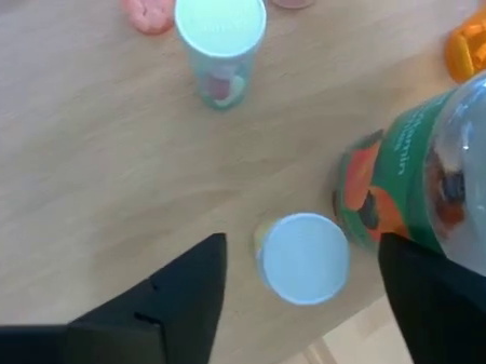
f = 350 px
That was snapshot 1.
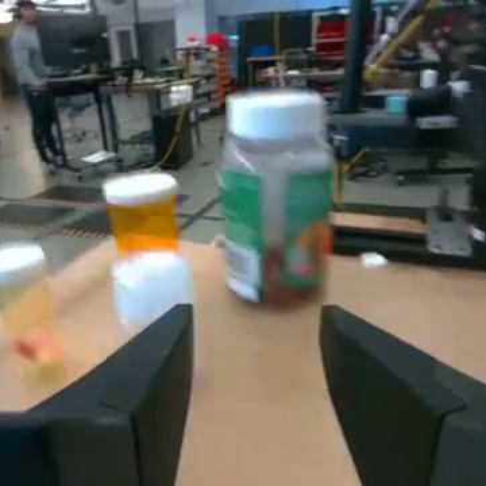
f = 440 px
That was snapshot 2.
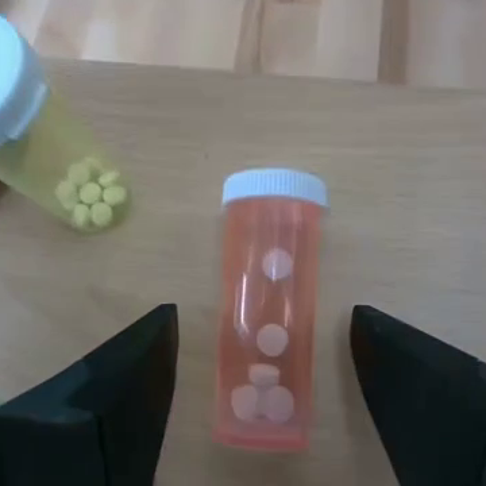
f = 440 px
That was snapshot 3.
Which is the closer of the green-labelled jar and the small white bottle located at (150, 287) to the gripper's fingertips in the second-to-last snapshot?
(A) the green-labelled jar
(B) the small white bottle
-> (B) the small white bottle
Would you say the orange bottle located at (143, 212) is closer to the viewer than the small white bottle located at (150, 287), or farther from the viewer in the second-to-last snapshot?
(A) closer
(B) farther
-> (B) farther
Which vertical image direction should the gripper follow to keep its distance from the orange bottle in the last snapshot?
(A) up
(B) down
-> (A) up
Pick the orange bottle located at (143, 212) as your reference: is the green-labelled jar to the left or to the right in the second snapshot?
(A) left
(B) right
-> (B) right
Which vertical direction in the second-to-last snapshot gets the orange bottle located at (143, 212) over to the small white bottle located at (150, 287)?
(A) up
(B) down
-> (B) down
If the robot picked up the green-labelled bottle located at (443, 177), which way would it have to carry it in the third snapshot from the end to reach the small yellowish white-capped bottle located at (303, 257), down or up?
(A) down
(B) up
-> (A) down
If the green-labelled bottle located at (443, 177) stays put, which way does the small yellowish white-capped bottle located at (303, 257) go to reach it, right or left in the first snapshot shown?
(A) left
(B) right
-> (B) right
